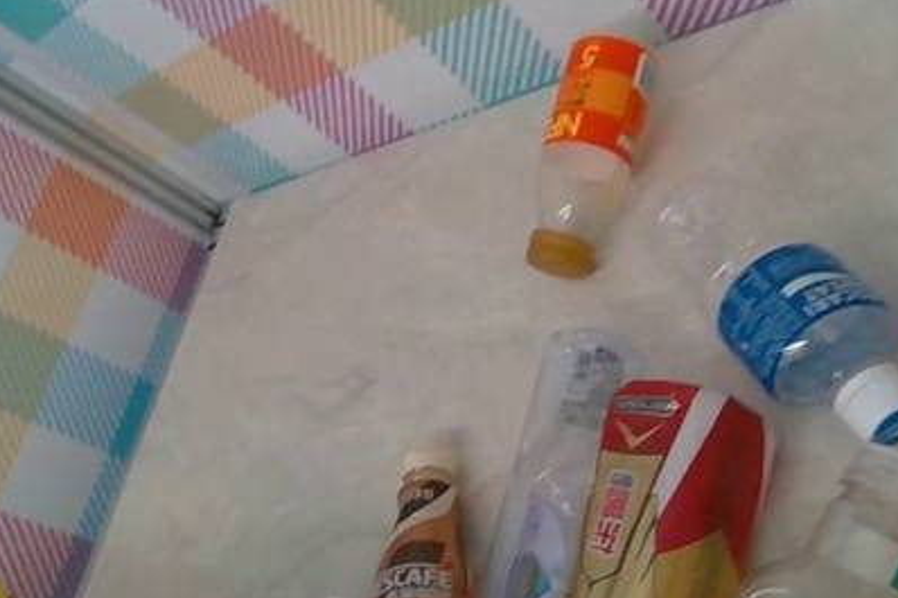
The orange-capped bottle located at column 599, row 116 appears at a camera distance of 54.1 centimeters.
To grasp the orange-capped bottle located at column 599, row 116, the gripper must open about 5.4 centimeters.
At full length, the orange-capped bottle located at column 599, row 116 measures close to 15.3 centimeters.
